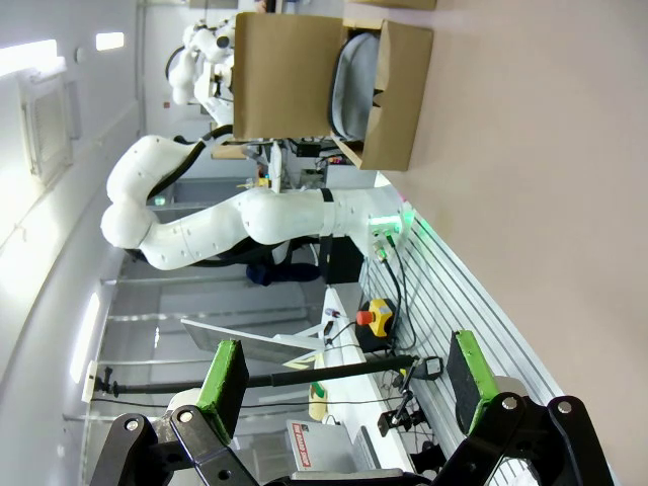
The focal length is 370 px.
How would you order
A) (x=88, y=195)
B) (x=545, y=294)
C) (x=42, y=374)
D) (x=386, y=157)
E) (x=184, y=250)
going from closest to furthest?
(x=545, y=294) → (x=386, y=157) → (x=184, y=250) → (x=42, y=374) → (x=88, y=195)

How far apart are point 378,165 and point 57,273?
3.04 metres

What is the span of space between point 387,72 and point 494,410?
0.51 metres

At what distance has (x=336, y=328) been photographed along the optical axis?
1.11 metres

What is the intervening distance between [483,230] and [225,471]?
42.1 cm

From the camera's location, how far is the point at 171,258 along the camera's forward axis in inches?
31.33

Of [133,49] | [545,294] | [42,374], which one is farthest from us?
[133,49]

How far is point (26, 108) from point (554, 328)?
9.684 ft

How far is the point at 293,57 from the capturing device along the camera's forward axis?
0.62m

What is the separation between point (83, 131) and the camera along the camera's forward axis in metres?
2.94

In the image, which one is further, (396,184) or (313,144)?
(313,144)

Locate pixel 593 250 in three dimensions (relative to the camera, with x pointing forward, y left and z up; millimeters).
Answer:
(269, -244, 0)

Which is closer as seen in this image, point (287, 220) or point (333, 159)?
point (287, 220)

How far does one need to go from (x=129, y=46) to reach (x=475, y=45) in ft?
16.75

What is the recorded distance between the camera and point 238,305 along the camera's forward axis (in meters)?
4.07

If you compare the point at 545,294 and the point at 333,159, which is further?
the point at 333,159

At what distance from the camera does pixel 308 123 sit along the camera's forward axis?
2.288 feet

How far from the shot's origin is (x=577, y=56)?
25.2 centimetres

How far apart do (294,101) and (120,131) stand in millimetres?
4380

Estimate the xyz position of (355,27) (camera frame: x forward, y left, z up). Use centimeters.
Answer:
(55.2, -5.7, 38.2)

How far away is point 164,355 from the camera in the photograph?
11.109ft

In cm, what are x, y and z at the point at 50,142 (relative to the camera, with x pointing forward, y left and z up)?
(226.6, 216.0, 85.9)

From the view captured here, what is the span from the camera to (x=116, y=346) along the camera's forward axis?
3.29 metres
